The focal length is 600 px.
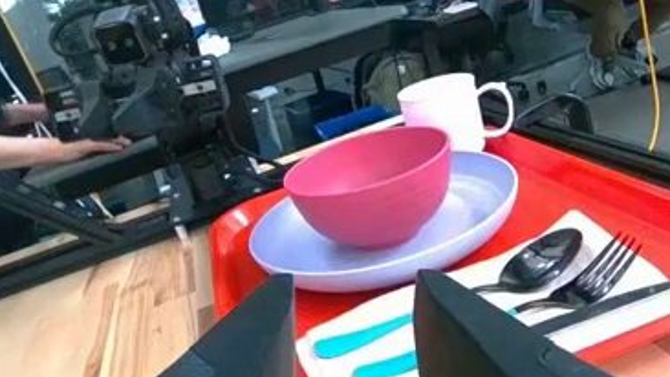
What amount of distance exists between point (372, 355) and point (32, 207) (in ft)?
1.633

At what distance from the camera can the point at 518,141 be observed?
0.646m

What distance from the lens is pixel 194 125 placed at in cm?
72.0

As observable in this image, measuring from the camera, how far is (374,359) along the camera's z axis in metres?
0.385

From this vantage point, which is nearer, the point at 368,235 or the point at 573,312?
the point at 573,312

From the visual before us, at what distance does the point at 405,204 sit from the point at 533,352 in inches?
15.81

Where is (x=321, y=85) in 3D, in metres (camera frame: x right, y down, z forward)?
(-0.089, -0.625, 3.619)

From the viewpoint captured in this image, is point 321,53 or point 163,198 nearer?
point 163,198

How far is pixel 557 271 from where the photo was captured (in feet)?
1.345

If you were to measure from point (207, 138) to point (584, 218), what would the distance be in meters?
0.466

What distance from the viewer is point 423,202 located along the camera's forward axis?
48.2cm

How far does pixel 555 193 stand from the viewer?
0.550m

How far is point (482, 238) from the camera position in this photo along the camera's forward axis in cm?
46.4

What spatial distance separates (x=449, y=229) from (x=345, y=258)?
93mm

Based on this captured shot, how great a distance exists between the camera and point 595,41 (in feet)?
10.521

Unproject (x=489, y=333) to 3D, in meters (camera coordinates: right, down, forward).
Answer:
(0.020, 0.019, 0.079)

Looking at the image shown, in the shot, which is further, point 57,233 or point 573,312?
point 57,233

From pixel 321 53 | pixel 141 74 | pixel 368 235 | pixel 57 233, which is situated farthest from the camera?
pixel 321 53

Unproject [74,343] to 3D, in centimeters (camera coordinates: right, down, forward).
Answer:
(-24.5, 14.5, 54.2)

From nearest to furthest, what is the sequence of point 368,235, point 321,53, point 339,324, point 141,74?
point 339,324, point 368,235, point 141,74, point 321,53

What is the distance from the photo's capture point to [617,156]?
567 mm

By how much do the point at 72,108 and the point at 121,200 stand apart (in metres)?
0.493

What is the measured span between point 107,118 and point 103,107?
1.3 centimetres
